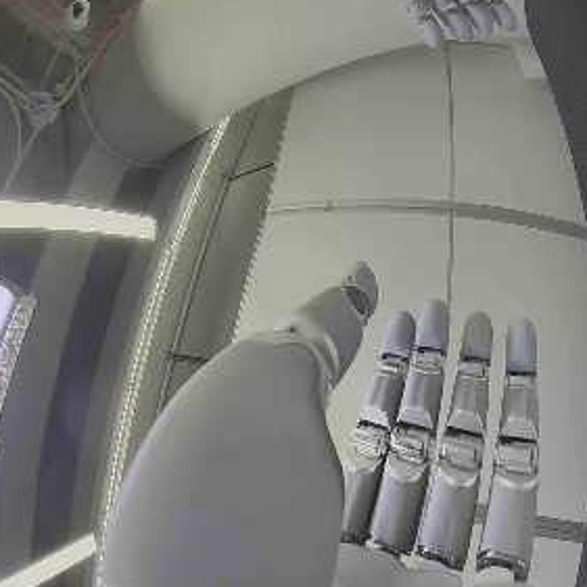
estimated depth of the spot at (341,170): 119.0 centimetres
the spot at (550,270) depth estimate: 72.5 centimetres
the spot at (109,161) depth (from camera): 155.8 centimetres
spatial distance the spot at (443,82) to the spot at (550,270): 78.6 centimetres
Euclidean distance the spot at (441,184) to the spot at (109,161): 183.0 centimetres
